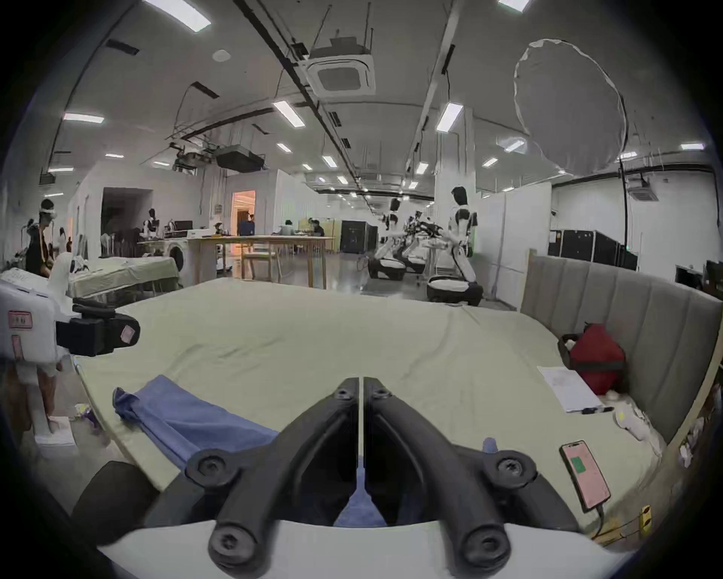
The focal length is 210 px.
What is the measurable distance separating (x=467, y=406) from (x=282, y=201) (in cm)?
796.1

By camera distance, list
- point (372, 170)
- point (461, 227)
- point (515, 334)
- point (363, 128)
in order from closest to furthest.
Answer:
point (515, 334)
point (461, 227)
point (363, 128)
point (372, 170)

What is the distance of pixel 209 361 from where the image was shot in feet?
1.44

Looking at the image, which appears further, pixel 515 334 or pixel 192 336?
pixel 515 334

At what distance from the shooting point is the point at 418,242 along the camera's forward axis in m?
5.05

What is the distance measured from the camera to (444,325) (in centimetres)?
82.3

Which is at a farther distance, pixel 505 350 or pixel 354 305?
pixel 354 305

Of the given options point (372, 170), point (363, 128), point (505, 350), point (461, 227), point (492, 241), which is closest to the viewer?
point (505, 350)

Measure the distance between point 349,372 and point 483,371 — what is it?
36.0cm

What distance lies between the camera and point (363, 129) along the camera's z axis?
642.1cm

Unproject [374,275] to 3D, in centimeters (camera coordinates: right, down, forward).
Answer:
(25.1, -27.8, 406.6)

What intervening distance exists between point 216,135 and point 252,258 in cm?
614.7

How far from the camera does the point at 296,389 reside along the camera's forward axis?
15.98 inches

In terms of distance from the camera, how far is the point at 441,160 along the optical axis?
5181 millimetres

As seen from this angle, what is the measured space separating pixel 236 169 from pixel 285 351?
8.05 m

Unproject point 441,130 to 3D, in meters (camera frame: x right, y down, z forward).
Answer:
(1.795, -3.573, 3.734)

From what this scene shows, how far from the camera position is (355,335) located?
2.287 feet

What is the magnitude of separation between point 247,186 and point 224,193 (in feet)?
3.45

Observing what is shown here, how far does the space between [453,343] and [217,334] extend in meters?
0.78

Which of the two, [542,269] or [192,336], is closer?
[192,336]

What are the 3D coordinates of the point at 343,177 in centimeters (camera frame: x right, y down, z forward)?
(-71.3, -452.2, 783.3)

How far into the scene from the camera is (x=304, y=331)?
27.38 inches

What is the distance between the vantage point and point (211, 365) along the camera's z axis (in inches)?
16.82
